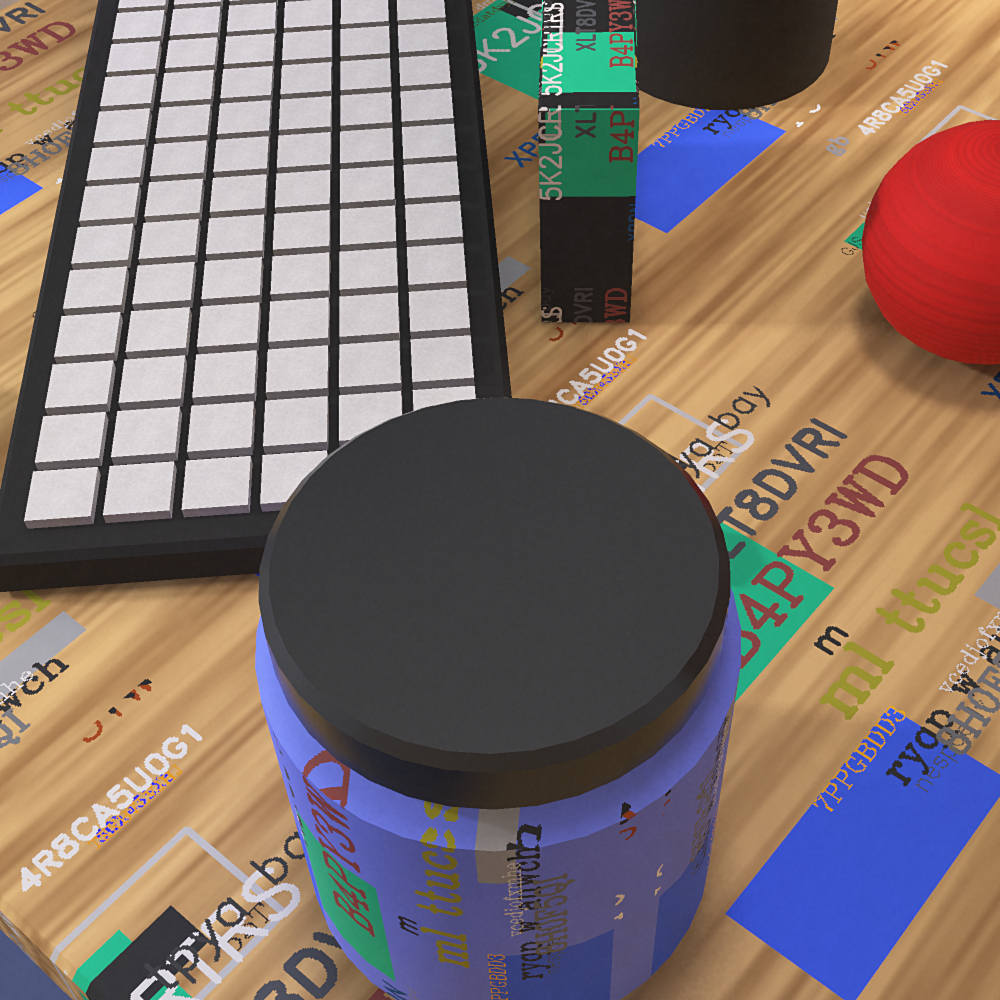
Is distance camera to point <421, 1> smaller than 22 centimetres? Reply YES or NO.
NO
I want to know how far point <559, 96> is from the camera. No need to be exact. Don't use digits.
thirty-seven centimetres
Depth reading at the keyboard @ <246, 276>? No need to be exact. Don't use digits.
forty-two centimetres
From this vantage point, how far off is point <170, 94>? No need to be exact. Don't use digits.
forty-seven centimetres
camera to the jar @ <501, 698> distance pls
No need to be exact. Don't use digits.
twenty-two centimetres
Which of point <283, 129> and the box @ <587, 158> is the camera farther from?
point <283, 129>
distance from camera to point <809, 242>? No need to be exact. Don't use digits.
forty-four centimetres
